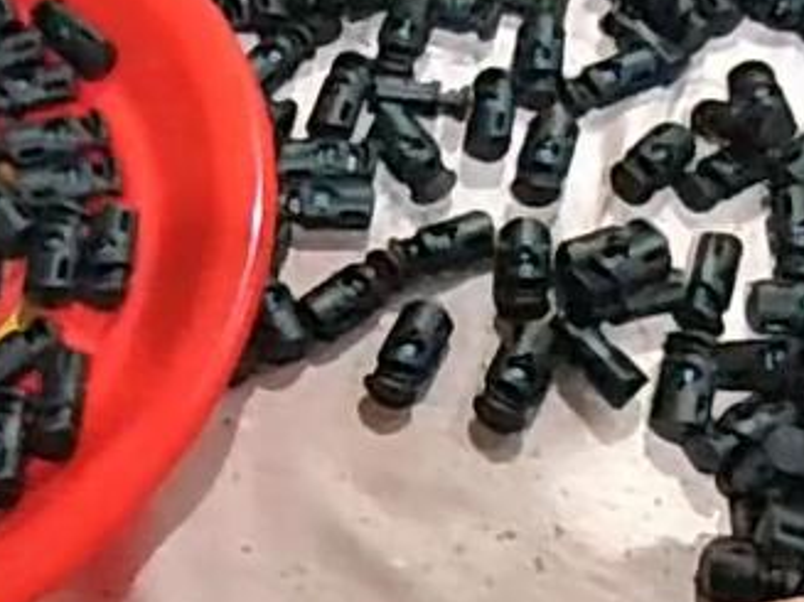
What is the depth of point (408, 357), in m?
0.335
